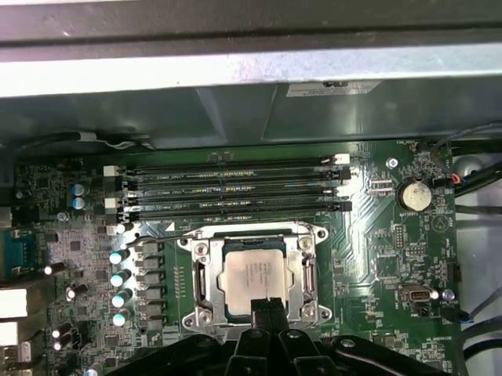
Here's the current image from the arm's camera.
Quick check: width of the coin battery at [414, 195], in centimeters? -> Maybe 2.3 centimeters.
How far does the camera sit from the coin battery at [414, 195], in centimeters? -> 21.0 centimeters or so.
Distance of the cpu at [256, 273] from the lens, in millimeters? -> Estimated at 205 millimeters.
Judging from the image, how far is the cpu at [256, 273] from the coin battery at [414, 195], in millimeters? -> Around 119 millimeters, point to point.
